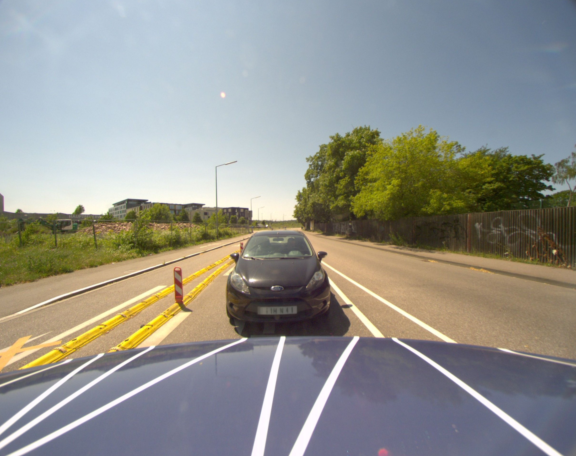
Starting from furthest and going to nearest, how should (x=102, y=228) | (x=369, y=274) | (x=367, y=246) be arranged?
(x=102, y=228) → (x=367, y=246) → (x=369, y=274)

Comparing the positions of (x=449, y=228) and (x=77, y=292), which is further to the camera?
(x=449, y=228)

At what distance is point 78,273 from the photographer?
25.2ft

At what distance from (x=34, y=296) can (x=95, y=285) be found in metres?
1.16

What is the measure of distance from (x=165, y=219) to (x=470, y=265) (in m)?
69.4

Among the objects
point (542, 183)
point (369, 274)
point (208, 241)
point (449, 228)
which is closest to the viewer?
point (369, 274)

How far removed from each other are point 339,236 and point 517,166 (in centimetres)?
4319

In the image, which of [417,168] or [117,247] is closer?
[117,247]

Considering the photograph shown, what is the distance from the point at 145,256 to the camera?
1153cm

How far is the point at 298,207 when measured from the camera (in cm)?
6177

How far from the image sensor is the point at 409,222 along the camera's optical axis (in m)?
15.6

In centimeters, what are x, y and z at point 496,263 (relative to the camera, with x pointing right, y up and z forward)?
(855, -145, 916)

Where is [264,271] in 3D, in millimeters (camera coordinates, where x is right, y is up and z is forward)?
(-390, -706, 3525)

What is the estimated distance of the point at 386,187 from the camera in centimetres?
1413

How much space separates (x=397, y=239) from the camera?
16.8m

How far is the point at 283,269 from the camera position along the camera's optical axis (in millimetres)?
3709

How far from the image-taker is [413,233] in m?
15.2

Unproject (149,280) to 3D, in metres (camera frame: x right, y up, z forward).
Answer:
(-4.62, -1.74, 7.15)

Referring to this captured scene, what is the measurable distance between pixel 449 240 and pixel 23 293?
679 inches

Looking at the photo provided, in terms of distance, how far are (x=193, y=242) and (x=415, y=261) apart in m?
16.3

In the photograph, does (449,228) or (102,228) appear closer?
(449,228)

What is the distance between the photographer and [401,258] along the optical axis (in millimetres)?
11641

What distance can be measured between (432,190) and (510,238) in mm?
5531
